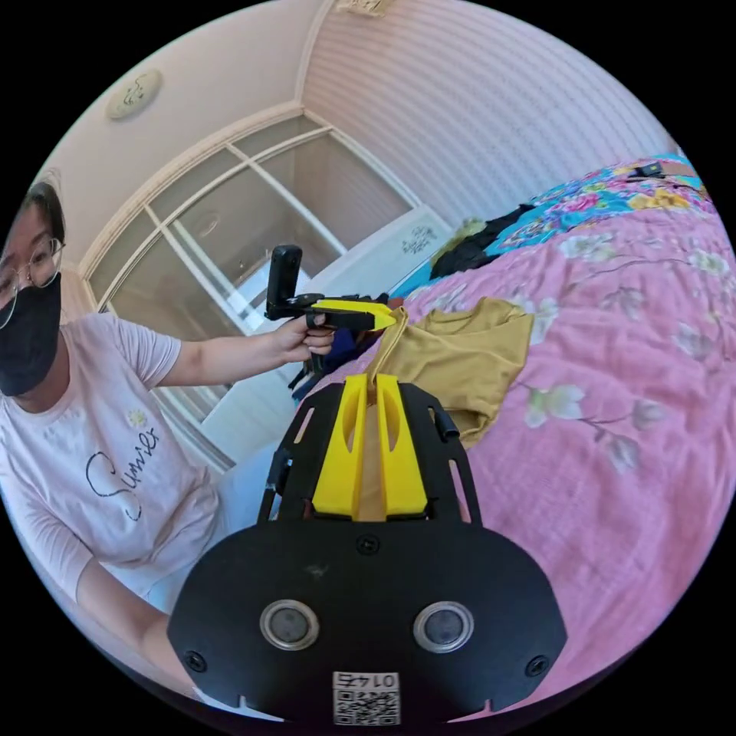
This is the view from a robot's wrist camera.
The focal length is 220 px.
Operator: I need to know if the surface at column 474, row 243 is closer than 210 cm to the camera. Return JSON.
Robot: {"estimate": true}
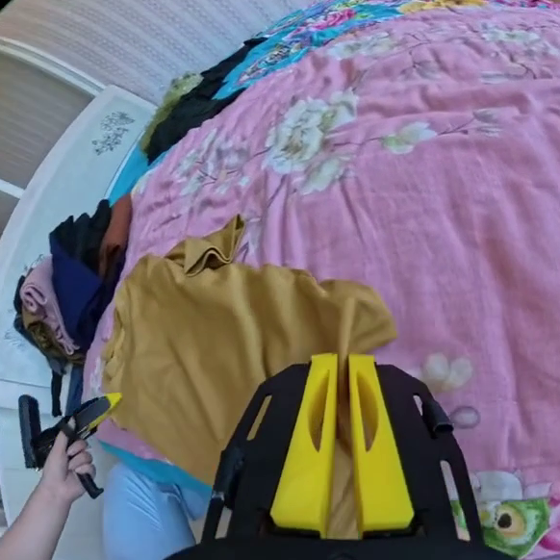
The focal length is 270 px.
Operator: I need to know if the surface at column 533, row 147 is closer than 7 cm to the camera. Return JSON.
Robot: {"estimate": false}
